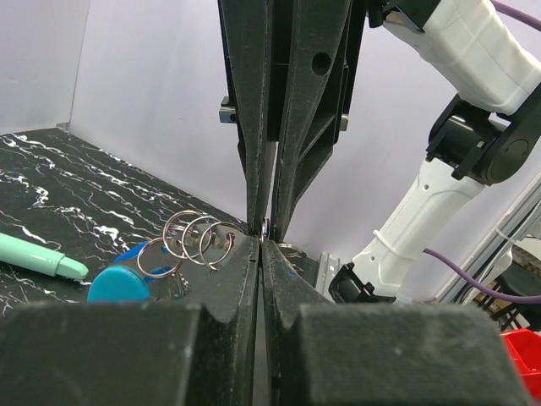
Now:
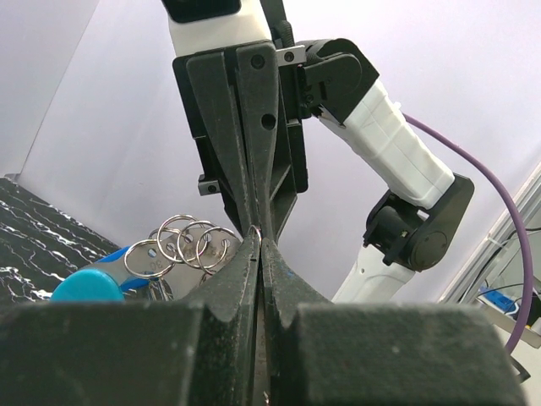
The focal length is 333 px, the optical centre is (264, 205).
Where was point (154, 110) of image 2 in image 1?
[182, 38]
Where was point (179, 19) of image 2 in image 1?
moved
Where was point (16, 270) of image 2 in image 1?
[78, 209]
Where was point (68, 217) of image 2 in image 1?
[118, 159]
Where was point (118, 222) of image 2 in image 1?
[164, 160]
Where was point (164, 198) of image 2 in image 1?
[204, 131]
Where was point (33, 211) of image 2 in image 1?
[86, 156]
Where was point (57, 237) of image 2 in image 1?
[111, 178]
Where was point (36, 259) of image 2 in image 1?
[95, 199]
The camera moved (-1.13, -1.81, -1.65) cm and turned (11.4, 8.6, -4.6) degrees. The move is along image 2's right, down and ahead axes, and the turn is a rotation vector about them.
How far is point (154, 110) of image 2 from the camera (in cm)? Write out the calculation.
In image 1: (182, 38)
Lens distortion: small
With the camera's turn undone = (182, 38) rotated by (-11.4, -8.6, 4.6) degrees = (146, 101)
Parallax in y = 101 - 110 = -9 px, too small to triangulate
Depth by eye ≈ 76.6 cm
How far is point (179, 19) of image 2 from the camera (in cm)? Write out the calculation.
In image 1: it moved, so can't triangulate
Depth by eye ≈ 18.1 cm
